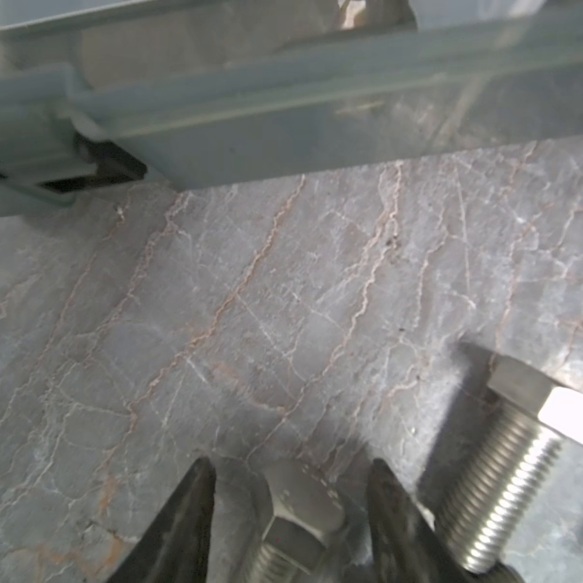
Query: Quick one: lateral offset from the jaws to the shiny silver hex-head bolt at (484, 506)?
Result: right by 1.9 in
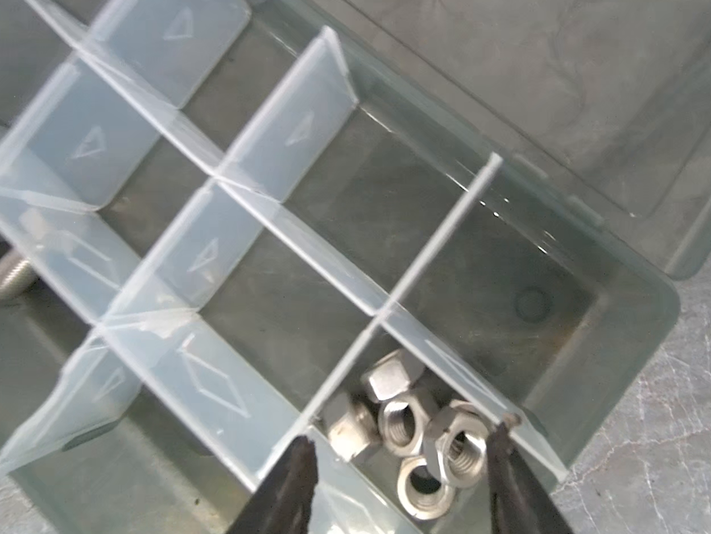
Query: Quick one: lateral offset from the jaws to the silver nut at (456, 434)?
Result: right by 1.0 in
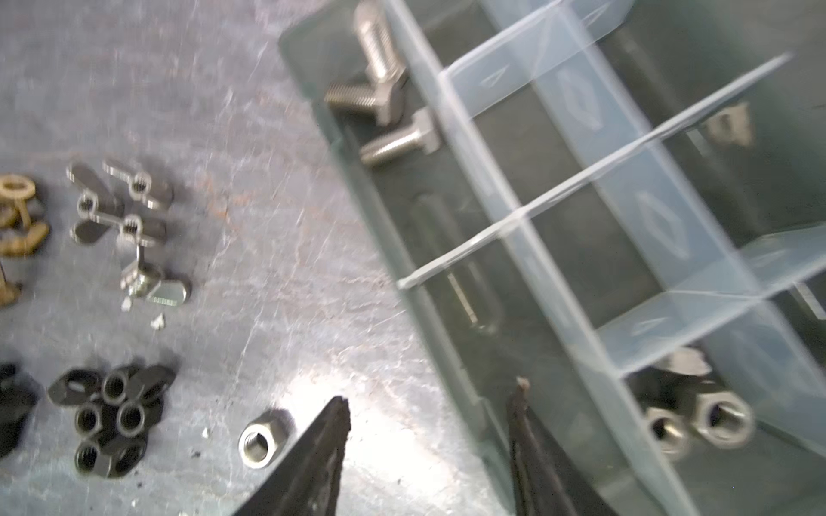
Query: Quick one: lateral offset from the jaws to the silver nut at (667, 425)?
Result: right by 5.2 in
